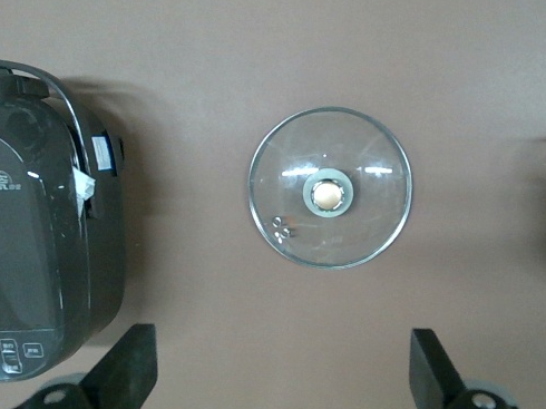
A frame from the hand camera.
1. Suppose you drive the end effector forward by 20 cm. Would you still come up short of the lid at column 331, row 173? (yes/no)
yes
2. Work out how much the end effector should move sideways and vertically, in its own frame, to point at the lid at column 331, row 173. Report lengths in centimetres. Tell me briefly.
Move the gripper 3.8 cm right and 4.5 cm up.
